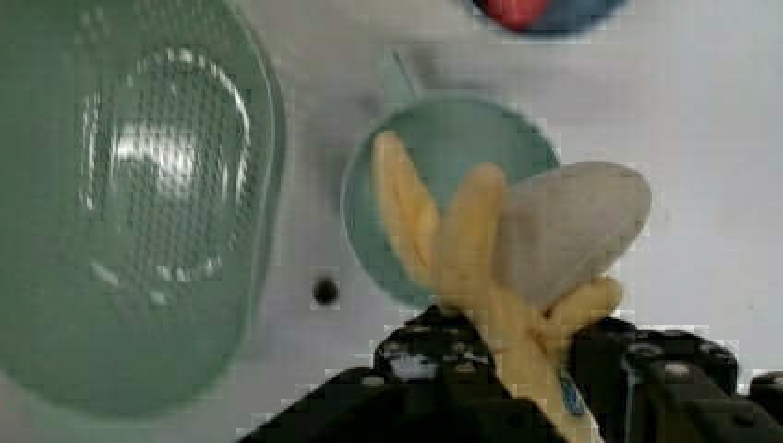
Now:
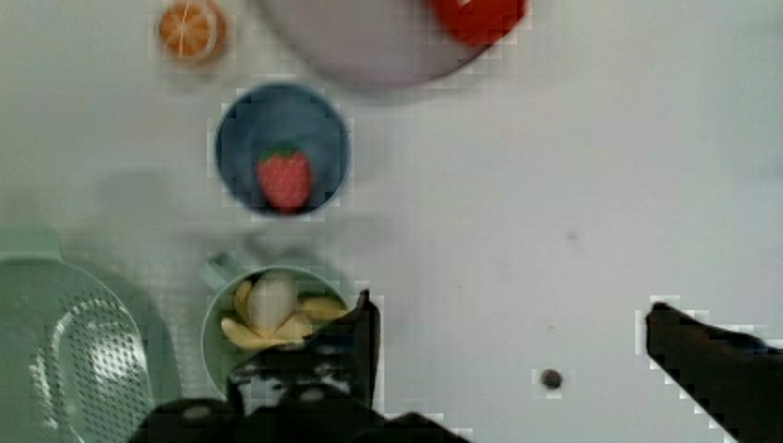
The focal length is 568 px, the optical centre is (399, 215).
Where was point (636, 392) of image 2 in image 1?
out of view
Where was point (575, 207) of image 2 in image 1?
hidden
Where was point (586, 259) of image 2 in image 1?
out of view
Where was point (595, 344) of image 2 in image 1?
out of view
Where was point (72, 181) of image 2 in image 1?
out of view
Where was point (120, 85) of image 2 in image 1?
out of view
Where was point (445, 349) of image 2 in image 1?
out of view
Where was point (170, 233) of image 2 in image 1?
out of view
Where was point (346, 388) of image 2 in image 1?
on the gripper
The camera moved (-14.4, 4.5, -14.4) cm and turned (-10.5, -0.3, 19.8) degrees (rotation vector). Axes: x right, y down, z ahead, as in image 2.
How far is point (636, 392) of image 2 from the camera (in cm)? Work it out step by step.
Match in image 1: out of view, so can't triangulate
Depth ≈ 48.9 cm
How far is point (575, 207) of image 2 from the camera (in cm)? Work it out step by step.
Match in image 1: hidden, so can't triangulate
Depth ≈ 49.2 cm
